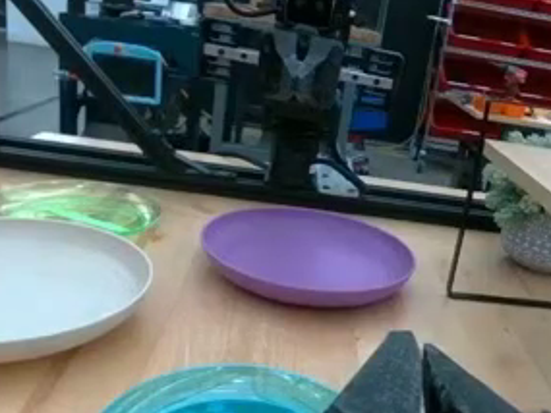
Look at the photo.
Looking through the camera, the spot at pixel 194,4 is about 277.6 cm away.
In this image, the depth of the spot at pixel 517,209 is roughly 61.9 cm.
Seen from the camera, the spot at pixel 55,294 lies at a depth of 48.3 cm.
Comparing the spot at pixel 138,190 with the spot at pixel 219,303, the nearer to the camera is the spot at pixel 219,303.
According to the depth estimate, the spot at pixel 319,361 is 42.9 cm from the camera.
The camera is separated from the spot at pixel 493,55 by 429.4 cm.
